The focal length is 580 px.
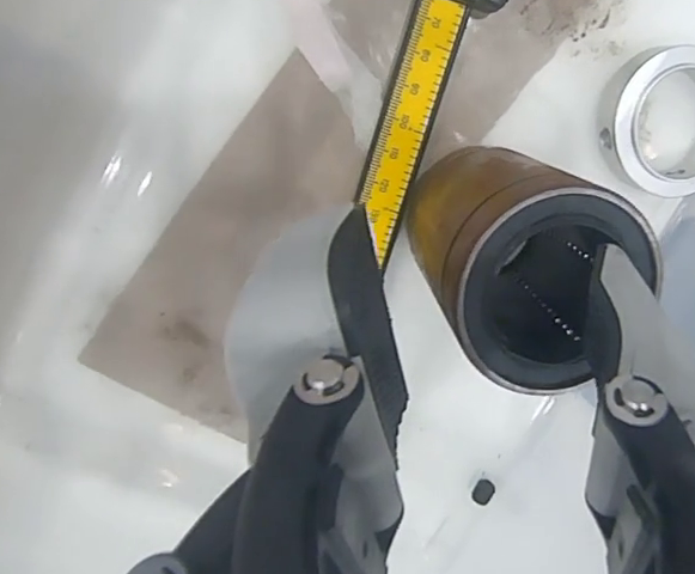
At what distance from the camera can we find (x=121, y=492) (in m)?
0.218

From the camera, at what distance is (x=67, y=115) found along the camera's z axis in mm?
172

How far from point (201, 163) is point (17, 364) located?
0.085 meters

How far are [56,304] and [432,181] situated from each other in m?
0.121

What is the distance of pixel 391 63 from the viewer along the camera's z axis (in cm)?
17.3

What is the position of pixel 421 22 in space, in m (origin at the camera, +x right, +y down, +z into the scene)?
(0.020, -0.077, 0.161)

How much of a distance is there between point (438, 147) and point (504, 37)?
4.0 centimetres

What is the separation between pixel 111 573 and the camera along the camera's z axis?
22.9 centimetres

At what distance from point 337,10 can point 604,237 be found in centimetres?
10.5

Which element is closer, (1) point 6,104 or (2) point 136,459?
(1) point 6,104

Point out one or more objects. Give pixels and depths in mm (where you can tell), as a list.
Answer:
- silver ring (675, 136)
- brown sheet (262, 175): 185 mm
- brown cylindrical bearing (477, 223): 121 mm

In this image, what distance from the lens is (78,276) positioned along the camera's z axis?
19.4 centimetres

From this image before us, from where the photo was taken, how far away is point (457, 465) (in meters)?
0.221

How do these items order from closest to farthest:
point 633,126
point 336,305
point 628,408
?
point 628,408
point 336,305
point 633,126

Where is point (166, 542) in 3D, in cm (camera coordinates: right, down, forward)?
(-6.3, 9.0, 22.5)

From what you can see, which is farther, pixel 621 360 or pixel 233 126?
pixel 233 126

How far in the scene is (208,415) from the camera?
210 millimetres

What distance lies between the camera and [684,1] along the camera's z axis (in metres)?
0.166
